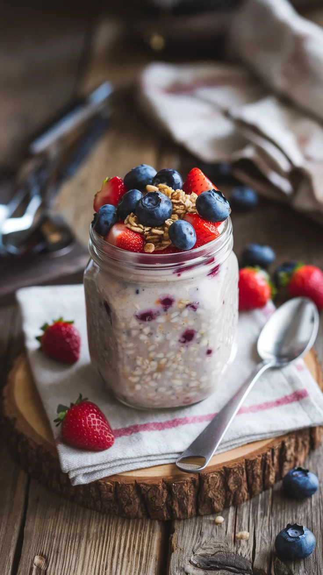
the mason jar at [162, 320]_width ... 74 millimeters
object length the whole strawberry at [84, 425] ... 33 millimeters
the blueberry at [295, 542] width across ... 19 millimeters
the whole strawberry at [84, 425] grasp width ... 23 millimeters
